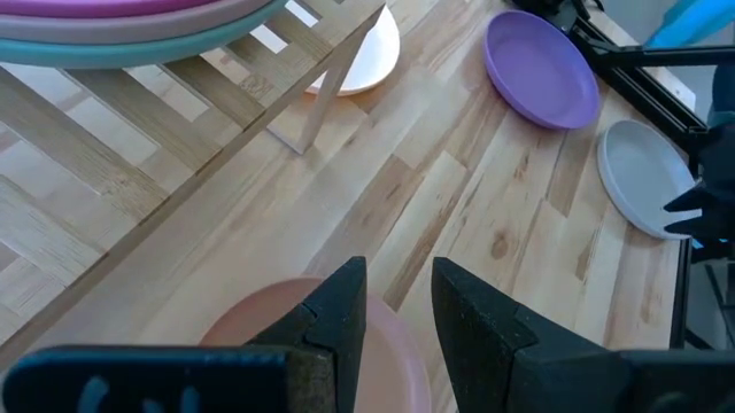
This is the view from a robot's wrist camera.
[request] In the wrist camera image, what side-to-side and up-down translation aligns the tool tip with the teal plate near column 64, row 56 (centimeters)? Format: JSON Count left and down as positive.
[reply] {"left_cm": 10.5, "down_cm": -6.1}
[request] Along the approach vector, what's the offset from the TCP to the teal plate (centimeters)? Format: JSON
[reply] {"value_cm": 2.6}
